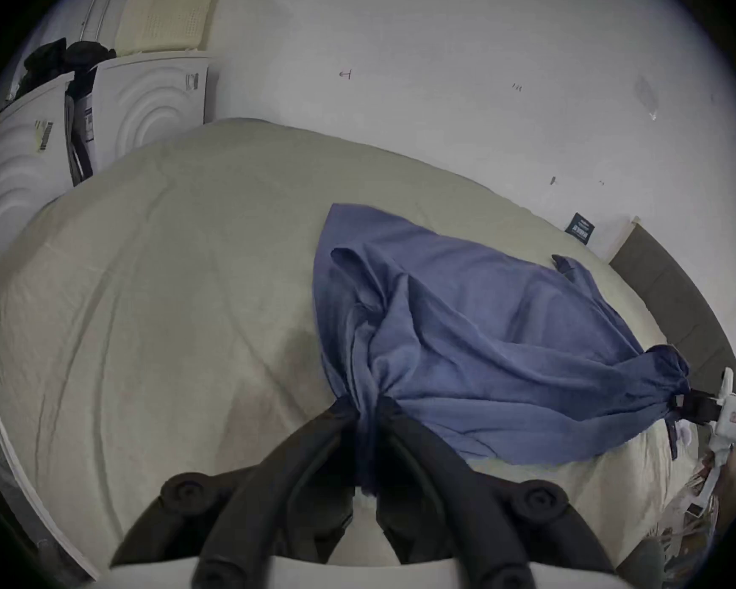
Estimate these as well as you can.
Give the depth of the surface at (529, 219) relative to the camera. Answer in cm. It's 72.8 centimeters away.
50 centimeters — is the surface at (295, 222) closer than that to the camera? Yes.
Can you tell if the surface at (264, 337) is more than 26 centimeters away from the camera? No.
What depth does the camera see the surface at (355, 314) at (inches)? That's 7.0 inches.
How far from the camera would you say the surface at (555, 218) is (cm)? It's about 90.1 centimeters away.
